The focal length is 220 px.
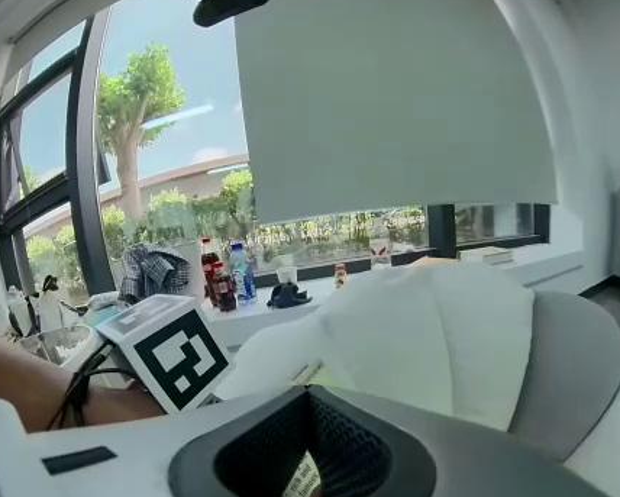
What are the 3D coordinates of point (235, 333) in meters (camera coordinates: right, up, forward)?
(-0.226, -0.255, 0.603)

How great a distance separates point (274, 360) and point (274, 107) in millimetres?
815

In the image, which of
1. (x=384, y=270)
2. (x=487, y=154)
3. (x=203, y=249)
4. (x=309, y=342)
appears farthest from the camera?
(x=487, y=154)

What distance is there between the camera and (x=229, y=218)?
94.0 cm

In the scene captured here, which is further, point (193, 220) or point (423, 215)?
point (423, 215)

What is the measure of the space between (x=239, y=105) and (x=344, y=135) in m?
0.465

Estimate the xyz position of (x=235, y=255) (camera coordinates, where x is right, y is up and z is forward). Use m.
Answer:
(-0.243, -0.021, 0.690)

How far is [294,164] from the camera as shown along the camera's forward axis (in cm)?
76.9

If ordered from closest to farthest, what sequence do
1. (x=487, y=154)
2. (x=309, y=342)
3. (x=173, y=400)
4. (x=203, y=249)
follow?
1. (x=173, y=400)
2. (x=309, y=342)
3. (x=203, y=249)
4. (x=487, y=154)

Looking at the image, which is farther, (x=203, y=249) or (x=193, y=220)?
(x=193, y=220)

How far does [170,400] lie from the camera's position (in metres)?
0.106

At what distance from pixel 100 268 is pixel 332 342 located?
3.708ft

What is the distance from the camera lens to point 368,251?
1028 mm

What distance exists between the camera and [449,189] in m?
0.829

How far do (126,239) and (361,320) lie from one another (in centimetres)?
113.4

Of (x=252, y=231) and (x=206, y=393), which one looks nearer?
(x=206, y=393)

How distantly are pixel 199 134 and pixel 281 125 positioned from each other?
401mm

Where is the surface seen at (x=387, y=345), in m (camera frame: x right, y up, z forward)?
(0.137, -0.166, 0.345)

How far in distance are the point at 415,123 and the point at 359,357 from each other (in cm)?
88.6

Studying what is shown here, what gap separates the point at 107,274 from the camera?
0.833m

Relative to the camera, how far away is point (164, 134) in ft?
2.750

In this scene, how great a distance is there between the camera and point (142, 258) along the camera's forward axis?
671mm

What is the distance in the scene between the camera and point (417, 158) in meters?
0.804
